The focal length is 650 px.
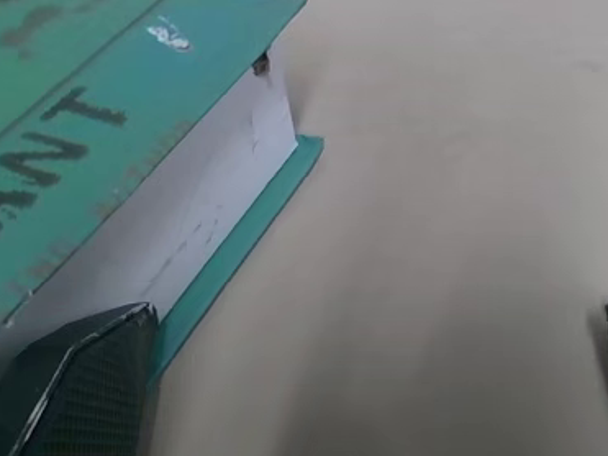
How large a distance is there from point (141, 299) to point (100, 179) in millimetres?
21

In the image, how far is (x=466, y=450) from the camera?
0.091 metres

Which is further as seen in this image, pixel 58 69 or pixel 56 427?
pixel 58 69

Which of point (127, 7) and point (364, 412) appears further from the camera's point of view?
point (127, 7)

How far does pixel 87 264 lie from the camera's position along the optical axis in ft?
0.278

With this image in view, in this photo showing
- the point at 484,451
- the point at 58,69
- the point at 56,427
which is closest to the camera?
the point at 56,427

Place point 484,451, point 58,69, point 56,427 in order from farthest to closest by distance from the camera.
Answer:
1. point 58,69
2. point 484,451
3. point 56,427

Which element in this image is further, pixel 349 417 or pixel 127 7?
pixel 127 7

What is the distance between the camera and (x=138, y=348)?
9.3 centimetres

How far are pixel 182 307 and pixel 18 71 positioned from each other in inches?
2.04

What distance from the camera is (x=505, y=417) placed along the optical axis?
0.306 ft

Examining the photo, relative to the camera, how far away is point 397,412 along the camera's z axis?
9.6 cm

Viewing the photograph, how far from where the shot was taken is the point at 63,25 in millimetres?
127

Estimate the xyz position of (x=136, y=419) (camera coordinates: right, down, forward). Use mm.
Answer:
(-24, 27, 91)

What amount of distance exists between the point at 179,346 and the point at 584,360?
6.6 cm

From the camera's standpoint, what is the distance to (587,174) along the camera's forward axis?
123 millimetres

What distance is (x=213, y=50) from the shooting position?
0.116 meters

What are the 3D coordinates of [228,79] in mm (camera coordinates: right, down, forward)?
(-13, -25, 110)

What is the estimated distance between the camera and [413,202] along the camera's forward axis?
124 millimetres

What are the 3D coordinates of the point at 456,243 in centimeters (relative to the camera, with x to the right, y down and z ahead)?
(2.8, 0.3, 11.6)

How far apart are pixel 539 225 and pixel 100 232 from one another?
76 millimetres

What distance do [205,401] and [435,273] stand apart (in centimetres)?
4.4
